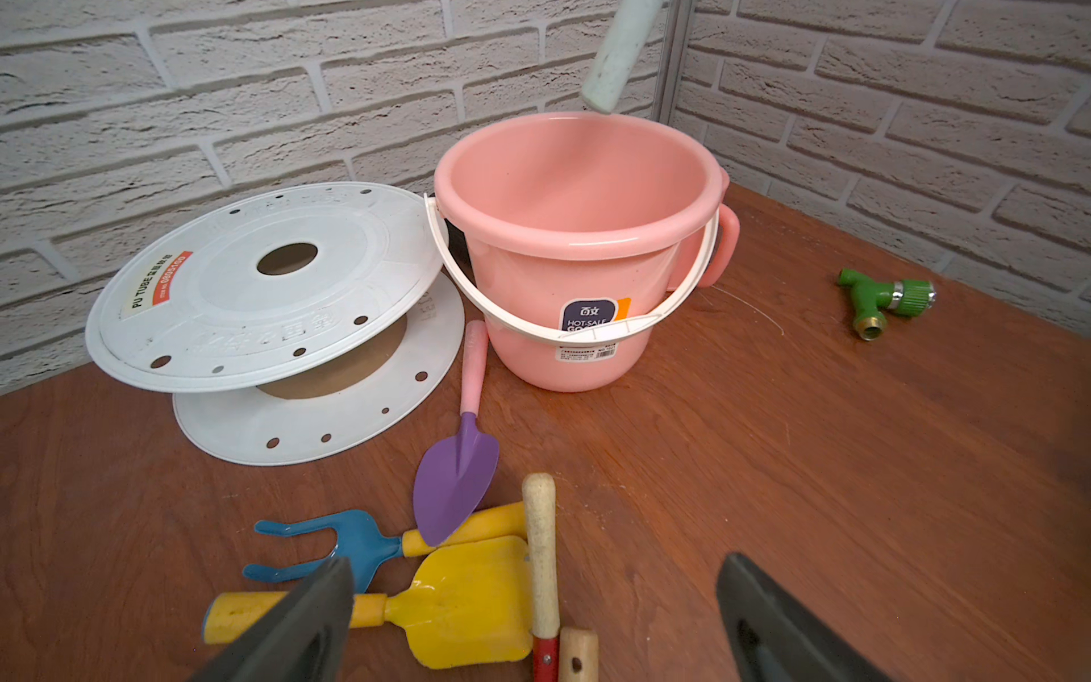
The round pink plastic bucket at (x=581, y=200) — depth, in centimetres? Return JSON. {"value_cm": 39.1}
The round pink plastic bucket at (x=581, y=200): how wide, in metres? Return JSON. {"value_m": 0.208}
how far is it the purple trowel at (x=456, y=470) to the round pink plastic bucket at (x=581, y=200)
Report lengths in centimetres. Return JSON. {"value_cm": 27.2}
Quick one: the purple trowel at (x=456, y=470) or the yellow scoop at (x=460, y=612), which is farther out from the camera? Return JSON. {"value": "purple trowel"}
